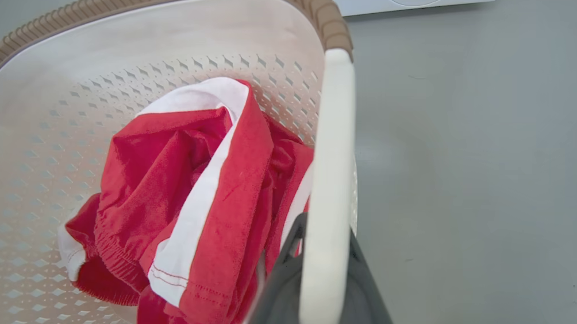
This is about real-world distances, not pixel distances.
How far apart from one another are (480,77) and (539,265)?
24.4cm

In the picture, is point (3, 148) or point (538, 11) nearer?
point (3, 148)

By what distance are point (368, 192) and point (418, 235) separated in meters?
0.087

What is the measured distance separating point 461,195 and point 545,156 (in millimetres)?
107

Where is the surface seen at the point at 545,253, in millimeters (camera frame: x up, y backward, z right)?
(-103, -279, 294)

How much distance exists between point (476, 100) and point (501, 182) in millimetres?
113

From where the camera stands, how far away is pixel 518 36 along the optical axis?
360mm

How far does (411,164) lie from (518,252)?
164 millimetres

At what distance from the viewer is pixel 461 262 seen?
1.028 feet

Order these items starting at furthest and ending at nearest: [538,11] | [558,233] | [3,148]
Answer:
[538,11] > [558,233] > [3,148]

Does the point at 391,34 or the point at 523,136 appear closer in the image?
the point at 523,136

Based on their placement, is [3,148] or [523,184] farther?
[523,184]

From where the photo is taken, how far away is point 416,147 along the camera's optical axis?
371mm

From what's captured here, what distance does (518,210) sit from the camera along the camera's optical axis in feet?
1.000

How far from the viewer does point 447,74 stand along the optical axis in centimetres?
37.6

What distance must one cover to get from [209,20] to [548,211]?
39.1cm

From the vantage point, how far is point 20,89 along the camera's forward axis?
0.211 m

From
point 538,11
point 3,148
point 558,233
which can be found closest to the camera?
point 3,148

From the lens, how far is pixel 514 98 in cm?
34.1

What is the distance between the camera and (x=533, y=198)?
30.1cm

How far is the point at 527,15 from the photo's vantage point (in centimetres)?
36.3

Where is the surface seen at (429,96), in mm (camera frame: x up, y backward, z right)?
(91, -381, 194)

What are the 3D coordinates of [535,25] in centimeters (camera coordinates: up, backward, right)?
(18.6, -35.6, 33.1)
